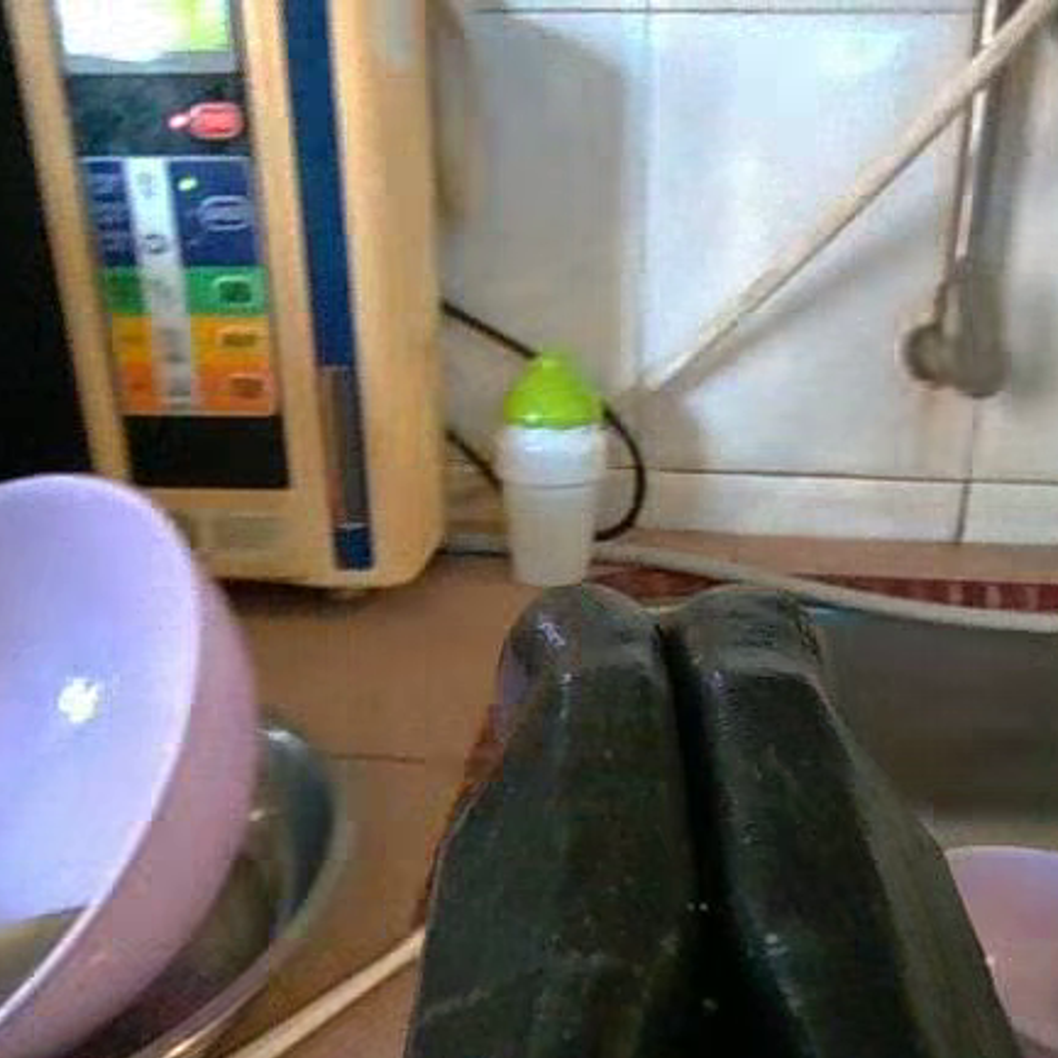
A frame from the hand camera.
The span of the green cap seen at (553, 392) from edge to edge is 4.1 cm.
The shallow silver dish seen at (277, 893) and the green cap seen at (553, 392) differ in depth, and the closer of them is the shallow silver dish.
